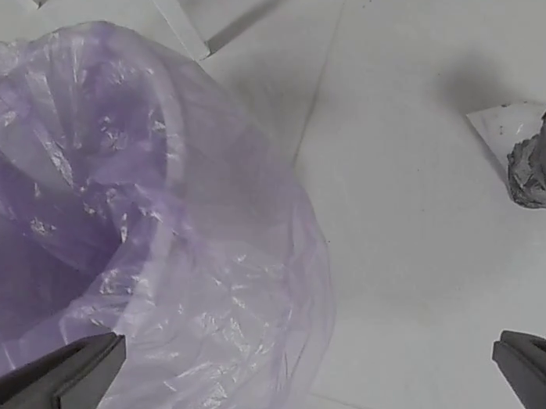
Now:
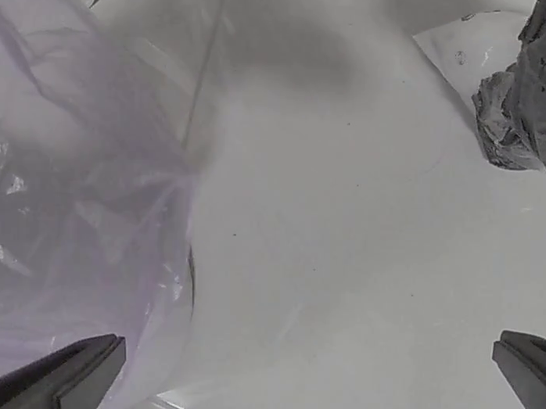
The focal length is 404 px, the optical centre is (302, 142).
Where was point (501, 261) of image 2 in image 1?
[520, 270]
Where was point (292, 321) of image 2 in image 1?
[369, 308]
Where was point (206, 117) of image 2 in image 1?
[307, 156]
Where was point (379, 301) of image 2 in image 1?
[435, 294]
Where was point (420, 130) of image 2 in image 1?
[466, 179]
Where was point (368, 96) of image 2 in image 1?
[431, 153]
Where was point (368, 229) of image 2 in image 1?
[428, 243]
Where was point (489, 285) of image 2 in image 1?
[511, 286]
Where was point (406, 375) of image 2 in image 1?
[452, 349]
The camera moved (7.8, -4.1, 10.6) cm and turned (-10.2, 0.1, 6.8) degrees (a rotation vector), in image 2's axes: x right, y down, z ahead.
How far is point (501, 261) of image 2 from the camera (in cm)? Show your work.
In image 1: (520, 270)
Lens distortion: too large to triangulate
Estimated depth ~ 22.4 cm
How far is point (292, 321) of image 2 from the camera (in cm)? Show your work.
In image 1: (369, 308)
Lens distortion: too large to triangulate
Estimated depth ~ 24.9 cm
